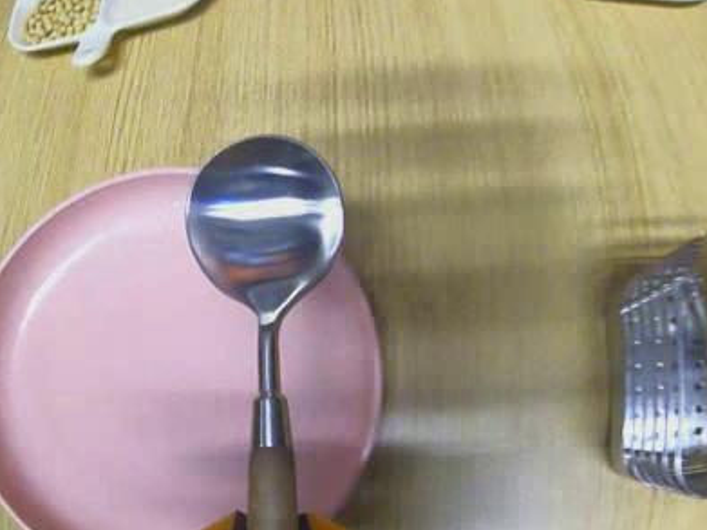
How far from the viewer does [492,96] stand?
0.944ft

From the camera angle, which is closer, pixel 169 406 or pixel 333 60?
pixel 169 406

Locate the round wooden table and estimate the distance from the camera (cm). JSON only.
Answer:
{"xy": [476, 96], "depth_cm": 28.9}

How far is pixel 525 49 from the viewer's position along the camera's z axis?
0.296m

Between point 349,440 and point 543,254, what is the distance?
12.6cm

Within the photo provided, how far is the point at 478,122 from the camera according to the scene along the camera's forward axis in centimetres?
28.4

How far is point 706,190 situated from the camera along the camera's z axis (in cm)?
25.8

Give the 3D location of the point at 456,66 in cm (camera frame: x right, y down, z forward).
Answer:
(5.7, -12.1, 29.7)

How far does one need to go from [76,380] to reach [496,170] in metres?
0.233

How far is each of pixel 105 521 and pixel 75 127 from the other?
254mm

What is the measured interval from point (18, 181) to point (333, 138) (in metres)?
0.190

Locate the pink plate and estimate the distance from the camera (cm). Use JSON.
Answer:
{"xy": [114, 368], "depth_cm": 26.0}

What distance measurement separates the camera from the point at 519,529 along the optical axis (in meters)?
0.223

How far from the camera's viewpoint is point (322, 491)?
0.220 m

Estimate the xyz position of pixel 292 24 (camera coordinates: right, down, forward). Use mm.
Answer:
(-32, -162, 321)

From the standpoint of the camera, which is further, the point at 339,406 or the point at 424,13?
the point at 424,13

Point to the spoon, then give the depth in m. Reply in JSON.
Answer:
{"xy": [270, 304], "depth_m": 0.152}

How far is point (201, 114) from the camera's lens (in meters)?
0.306

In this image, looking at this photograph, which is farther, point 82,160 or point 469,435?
point 82,160

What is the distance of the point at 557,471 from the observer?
0.229 meters
